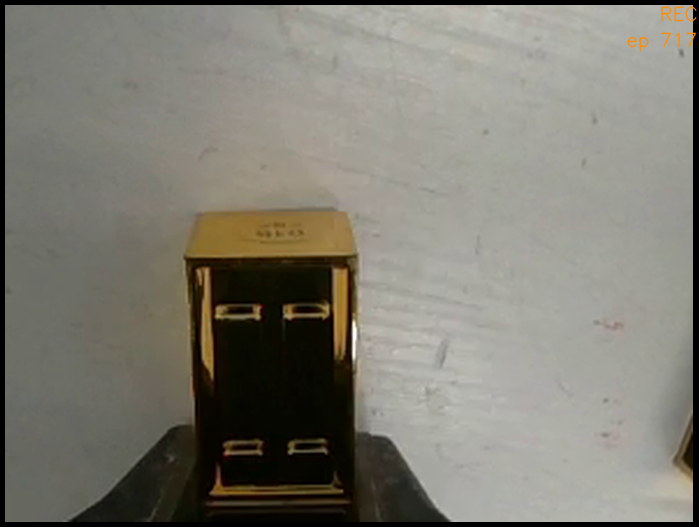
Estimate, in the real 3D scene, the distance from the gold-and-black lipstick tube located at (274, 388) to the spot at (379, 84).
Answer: ~0.047 m
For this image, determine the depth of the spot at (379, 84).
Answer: ~0.136 m
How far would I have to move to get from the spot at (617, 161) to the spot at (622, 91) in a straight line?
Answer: ~0.011 m
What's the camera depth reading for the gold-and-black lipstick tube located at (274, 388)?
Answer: ~0.127 m
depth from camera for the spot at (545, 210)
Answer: ~0.147 m
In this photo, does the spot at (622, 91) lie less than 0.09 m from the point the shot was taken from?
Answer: No
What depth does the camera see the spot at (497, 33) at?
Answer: ~0.138 m
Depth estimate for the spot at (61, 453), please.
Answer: ~0.143 m
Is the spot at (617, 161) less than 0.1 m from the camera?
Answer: No
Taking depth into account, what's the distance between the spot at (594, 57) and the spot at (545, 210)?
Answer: ~0.024 m
